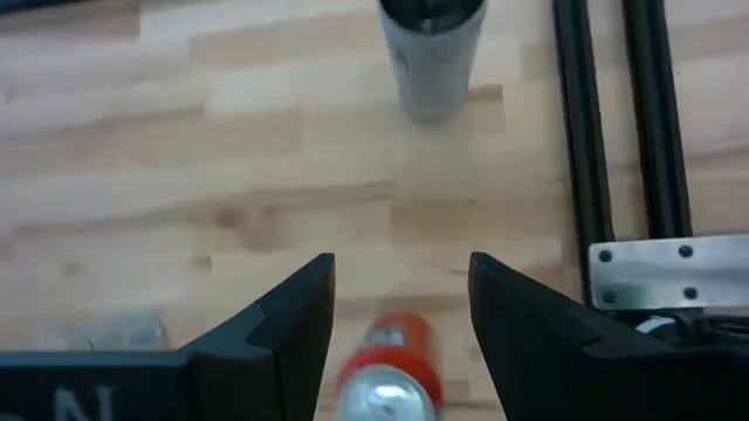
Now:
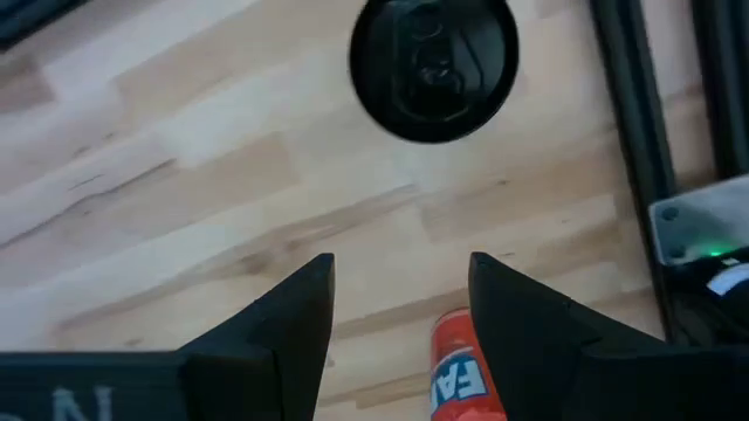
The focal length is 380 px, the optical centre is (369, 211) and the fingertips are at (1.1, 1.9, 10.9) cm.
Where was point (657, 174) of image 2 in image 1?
[598, 223]
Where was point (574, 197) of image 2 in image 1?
[527, 231]
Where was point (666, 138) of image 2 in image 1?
[608, 199]
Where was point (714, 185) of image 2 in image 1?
[645, 240]
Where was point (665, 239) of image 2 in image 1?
[599, 281]
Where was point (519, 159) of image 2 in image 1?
[487, 184]
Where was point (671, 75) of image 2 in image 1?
[615, 148]
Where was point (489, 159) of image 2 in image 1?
[464, 178]
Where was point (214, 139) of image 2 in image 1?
[245, 99]
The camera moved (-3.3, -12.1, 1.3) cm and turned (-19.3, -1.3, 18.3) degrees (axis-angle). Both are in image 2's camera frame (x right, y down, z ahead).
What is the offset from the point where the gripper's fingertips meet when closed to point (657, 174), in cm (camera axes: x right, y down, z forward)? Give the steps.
Same point in image 1: (598, 223)
Lens distortion: small
Without the rotation = (598, 223) rotated by (19.3, 1.3, -18.3) degrees = (599, 9)
Disparity in y = 9 - 174 = -165 px
Pixels from centre = 9 - 211 = -202 px
Depth = (focal length · move down - pixels from centre · move ahead) / disparity = (380 · (-12.1) - (-202) · 1.3) / (-165) = (-4598 - (-262.6)) / (-165) = -4335.4 / (-165) = 26.3 cm
Right of the camera ≈ 20.2 cm
Down from the camera ≈ -2.6 cm
From the fingertips = (right, down, depth) - fingertips = (20.2, -2.6, 26.3) - (1.1, 1.9, 10.9) = (19.1, -4.5, 15.4) cm
Would closing now pinch that exact spot? no
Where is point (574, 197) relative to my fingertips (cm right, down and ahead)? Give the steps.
Same point in image 1: (527, 231)
Lens distortion: small
Without the rotation = (527, 231) rotated by (19.3, 1.3, -18.3) degrees = (524, 44)
Disparity in y = 44 - 197 = -153 px
Pixels from centre = 44 - 211 = -167 px
Depth = (focal length · move down - pixels from centre · move ahead) / disparity = (380 · (-12.1) - (-167) · 1.3) / (-153) = (-4598 - (-217.1)) / (-153) = -4380.9 / (-153) = 28.6 cm
Right of the camera = (x - centre x) · depth / focal length = (574 - 369) · 28.6 / 380 = 15.4 cm
Down from the camera = (y - centre y) · depth / focal length = (197 - 211) · 28.6 / 380 = -1.1 cm
From the fingertips = (right, down, depth) - fingertips = (15.4, -1.1, 28.6) - (1.1, 1.9, 10.9) = (14.3, -3.0, 17.7) cm
Would closing now pinch that exact spot? no
